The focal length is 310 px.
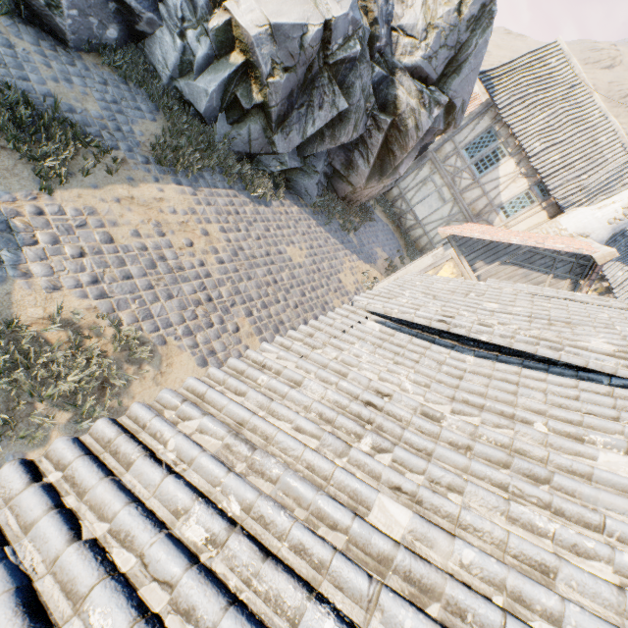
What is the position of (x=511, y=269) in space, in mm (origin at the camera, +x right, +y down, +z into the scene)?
(5402, -1220, 8578)

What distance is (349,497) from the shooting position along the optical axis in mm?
1536

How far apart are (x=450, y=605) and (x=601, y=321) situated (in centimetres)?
421

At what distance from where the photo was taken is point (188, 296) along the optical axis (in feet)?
19.4

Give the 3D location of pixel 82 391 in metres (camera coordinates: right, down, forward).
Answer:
(-3.00, 1.00, 4.07)

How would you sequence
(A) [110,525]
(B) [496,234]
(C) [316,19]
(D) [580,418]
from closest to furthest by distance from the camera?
(A) [110,525], (D) [580,418], (C) [316,19], (B) [496,234]

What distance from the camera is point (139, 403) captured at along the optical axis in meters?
1.85

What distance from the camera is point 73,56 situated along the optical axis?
253 inches

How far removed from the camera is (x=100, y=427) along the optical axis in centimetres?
166

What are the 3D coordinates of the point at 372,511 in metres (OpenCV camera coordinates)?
(0.28, 0.94, 1.49)

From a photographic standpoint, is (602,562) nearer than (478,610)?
No

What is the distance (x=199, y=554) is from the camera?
3.94ft

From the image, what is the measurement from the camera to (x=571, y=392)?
2539mm

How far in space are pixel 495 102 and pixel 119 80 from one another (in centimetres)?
1307

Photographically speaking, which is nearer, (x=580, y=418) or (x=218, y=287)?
(x=580, y=418)

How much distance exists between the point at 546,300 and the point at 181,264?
621cm

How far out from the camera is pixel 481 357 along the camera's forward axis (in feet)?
10.4

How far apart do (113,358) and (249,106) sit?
719cm

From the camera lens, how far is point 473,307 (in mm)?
4461

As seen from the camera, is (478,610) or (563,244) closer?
(478,610)

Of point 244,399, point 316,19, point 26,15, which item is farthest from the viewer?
point 316,19

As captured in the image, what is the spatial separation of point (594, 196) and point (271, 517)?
16.7 meters

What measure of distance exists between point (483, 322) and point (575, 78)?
16.9 metres
